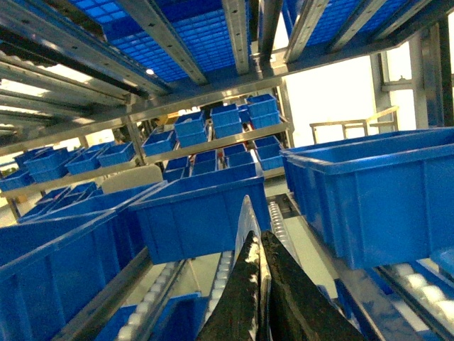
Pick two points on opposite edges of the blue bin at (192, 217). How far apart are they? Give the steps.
Real size ≈ 31.5 cm
Edges: (141, 229), (265, 200)
Size in the image = √((265 - 141)² + (229 - 200)²) = 127 px
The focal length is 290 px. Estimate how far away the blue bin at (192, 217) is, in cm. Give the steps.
Distance from the camera = focal length · real size / size in the image = 290 · 31.5 / 127 = 71.9 cm
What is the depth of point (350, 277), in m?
0.428
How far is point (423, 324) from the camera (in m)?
0.392
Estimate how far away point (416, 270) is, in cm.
46.3
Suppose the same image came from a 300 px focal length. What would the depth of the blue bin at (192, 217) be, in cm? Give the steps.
Distance from the camera = focal length · real size / size in the image = 300 · 31.5 / 127 = 74.4 cm
